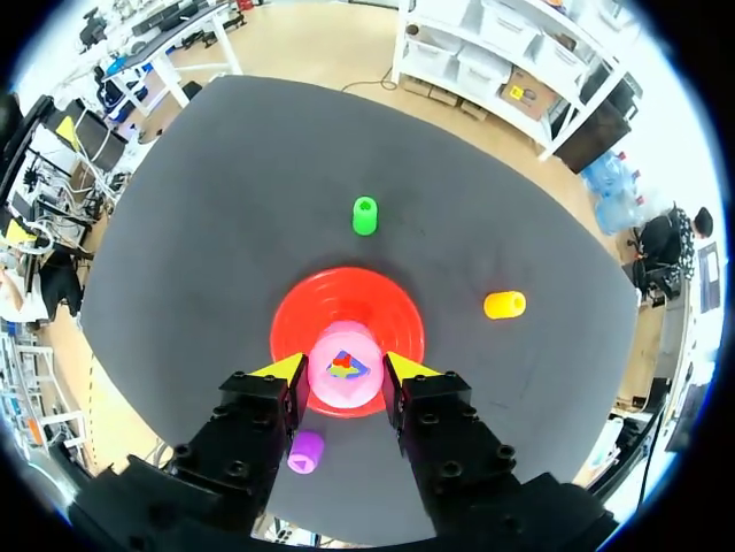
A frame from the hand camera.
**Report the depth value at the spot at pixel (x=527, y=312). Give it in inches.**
around 10.6 inches

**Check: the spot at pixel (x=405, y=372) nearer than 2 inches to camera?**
no

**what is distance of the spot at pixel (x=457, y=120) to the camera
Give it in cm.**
around 114.5 centimetres

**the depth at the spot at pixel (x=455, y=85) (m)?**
around 1.031 metres

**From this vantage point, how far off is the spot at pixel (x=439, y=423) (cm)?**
around 6.4 centimetres

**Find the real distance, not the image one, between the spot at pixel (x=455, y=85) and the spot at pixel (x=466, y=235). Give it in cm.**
around 134.4 centimetres

